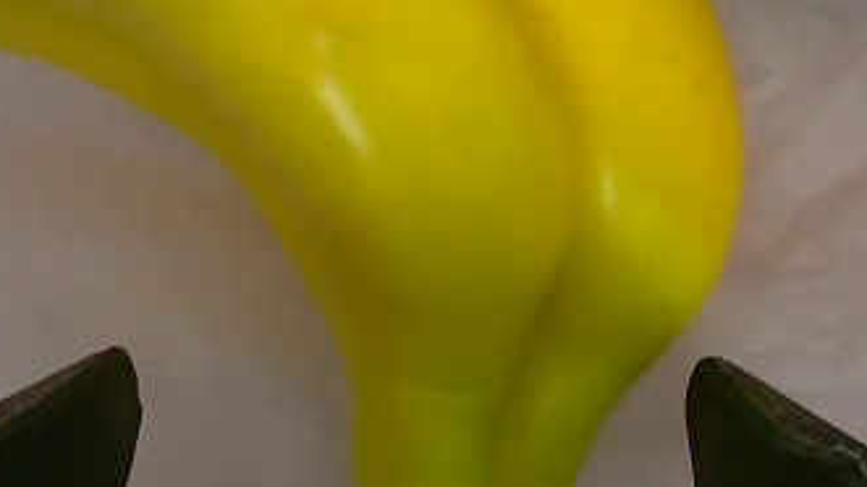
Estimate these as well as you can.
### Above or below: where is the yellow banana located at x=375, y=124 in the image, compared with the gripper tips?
above

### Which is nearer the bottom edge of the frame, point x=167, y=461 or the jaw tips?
point x=167, y=461

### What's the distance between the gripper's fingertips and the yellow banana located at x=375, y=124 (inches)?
2.1 inches

